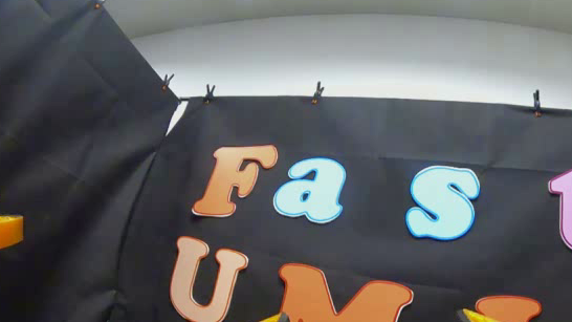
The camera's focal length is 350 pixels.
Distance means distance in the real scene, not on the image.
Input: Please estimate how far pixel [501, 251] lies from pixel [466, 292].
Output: around 5.5 inches
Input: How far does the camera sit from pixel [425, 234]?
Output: around 30.1 inches
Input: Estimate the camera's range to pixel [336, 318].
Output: around 28.2 inches
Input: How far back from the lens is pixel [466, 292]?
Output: around 25.2 inches
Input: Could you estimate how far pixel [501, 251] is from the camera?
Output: around 25.9 inches
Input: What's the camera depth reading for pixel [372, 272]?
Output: around 29.9 inches
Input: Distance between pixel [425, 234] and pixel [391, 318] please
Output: around 9.7 inches
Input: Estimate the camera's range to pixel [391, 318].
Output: around 26.3 inches
